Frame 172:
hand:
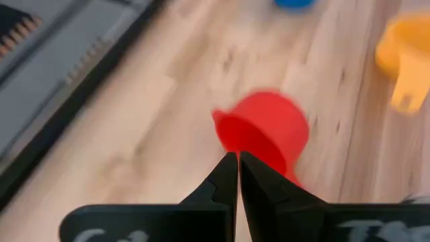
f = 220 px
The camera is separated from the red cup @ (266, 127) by 179 mm.
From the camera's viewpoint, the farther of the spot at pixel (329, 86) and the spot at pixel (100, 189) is the spot at pixel (329, 86).
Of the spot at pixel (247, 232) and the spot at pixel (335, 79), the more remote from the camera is the spot at pixel (335, 79).
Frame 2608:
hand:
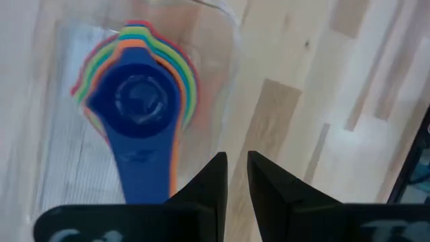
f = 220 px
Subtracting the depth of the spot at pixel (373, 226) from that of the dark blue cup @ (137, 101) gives 115 mm.
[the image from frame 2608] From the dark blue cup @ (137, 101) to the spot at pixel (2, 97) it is 144 mm.
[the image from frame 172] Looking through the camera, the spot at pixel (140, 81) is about 301 mm away.
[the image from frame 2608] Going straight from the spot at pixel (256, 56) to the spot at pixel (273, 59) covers 19 mm.
